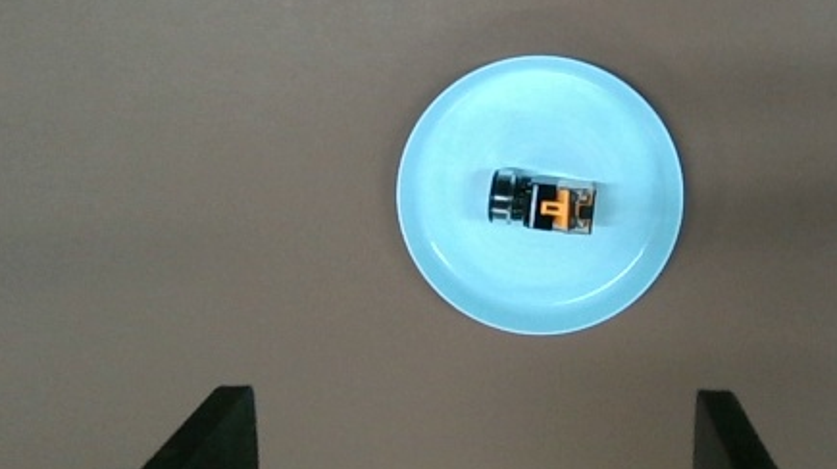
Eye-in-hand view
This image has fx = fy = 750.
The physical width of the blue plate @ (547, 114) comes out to 0.186 metres.
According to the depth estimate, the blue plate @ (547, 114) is 0.490 metres from the camera.
